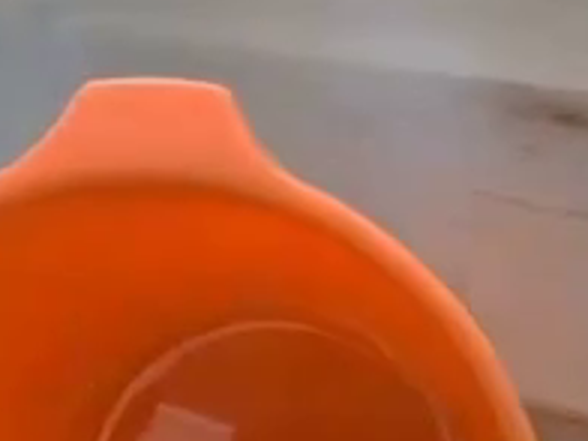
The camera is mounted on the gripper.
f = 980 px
* **point-to-point distance the spot at pixel (x=154, y=73)–the spot at pixel (x=31, y=31) (centimetres):** 2.8
* **measured depth of the spot at pixel (x=31, y=31) (centimetres):** 18.6
* **Euclidean distance the spot at pixel (x=385, y=241) to the spot at pixel (x=223, y=61) (centimetres):** 7.9
* **additional distance the spot at pixel (x=223, y=61) beyond the spot at pixel (x=361, y=409) (centimetres):** 2.8
* **nearer item, the spot at pixel (x=73, y=205) vs the spot at pixel (x=94, y=73):** spot at pixel (x=73, y=205)
* **distance from the spot at pixel (x=94, y=73) to the spot at pixel (x=361, y=409) (centimetres):** 8.0
* **depth reading for the spot at pixel (x=154, y=73) (centimetres):** 17.2
